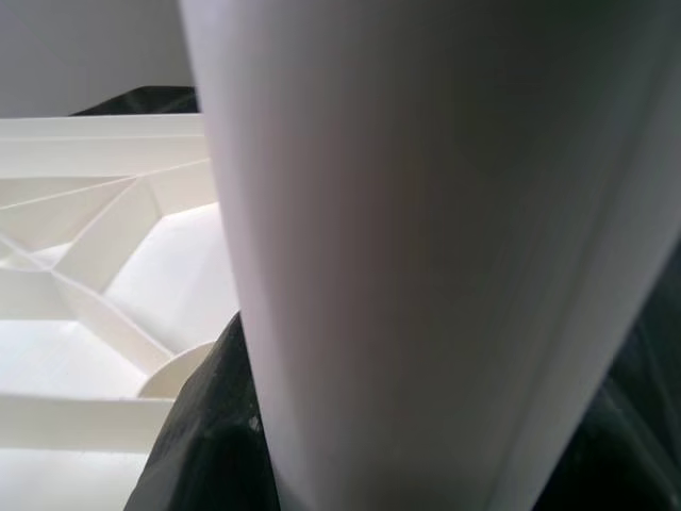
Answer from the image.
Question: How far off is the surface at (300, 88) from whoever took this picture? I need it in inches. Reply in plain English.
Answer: The camera is separated from the surface at (300, 88) by 1.8 in.

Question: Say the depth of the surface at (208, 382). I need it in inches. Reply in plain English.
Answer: The distance from the camera to the surface at (208, 382) is 2.5 in.

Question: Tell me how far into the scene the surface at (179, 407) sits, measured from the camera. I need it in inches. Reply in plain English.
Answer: The scene depth at the surface at (179, 407) is 2.5 in.

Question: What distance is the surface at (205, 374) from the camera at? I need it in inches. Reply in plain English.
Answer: In camera coordinates, the surface at (205, 374) has a depth of 2.6 in.

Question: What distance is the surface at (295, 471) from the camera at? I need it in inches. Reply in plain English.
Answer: Along the camera's viewing axis, the surface at (295, 471) is 2.4 in out.

